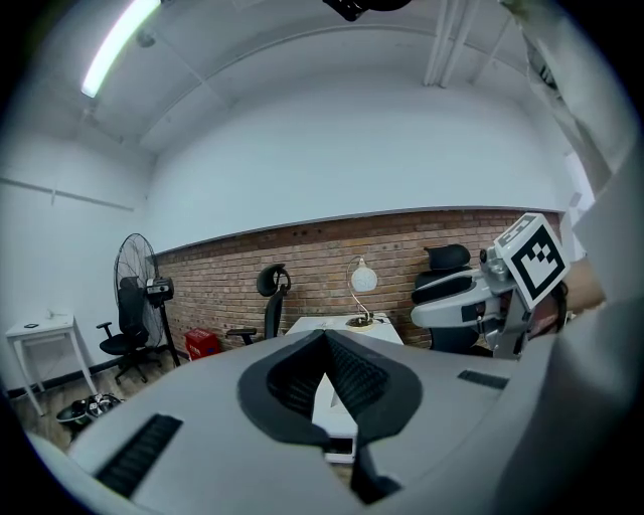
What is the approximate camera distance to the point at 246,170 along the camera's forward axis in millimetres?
1070

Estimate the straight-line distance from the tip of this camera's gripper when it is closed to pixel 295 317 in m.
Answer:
1.122

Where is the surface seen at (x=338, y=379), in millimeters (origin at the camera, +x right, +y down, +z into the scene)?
(8, 84, 86)

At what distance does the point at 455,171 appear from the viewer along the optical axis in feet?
2.689

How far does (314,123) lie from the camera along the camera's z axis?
0.979m

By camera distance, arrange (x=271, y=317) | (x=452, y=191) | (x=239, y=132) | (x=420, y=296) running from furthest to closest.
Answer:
(x=239, y=132), (x=452, y=191), (x=271, y=317), (x=420, y=296)

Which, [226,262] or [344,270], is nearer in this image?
[344,270]

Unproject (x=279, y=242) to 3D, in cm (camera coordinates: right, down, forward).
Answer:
(-37.1, -10.3, 115.2)

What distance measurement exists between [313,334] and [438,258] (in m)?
0.968

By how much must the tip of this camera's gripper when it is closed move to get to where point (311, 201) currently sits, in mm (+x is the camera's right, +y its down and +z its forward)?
(-109, -418, 866)

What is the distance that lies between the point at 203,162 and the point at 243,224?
0.976 m

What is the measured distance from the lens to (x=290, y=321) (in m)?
1.122

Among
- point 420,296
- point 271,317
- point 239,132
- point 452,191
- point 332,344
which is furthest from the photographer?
point 239,132

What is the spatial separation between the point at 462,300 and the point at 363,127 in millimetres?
1301

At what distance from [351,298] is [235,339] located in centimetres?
116.4

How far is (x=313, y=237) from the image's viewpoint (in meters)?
1.111

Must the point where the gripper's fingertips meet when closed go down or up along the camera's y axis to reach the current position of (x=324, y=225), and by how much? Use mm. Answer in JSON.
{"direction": "up", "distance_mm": 276}

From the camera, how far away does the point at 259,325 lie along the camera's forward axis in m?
1.169

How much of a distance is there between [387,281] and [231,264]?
129.9 cm

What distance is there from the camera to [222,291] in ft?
4.063

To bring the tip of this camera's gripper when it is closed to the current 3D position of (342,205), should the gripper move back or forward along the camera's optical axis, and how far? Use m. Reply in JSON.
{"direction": "forward", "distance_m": 0.834}

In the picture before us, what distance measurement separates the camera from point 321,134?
0.970 meters

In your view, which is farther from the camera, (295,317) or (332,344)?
(295,317)

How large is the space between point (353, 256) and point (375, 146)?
81.6 centimetres

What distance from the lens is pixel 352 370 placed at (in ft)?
0.243

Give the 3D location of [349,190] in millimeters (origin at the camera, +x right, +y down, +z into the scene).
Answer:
(150, -428, 937)

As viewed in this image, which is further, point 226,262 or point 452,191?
point 226,262
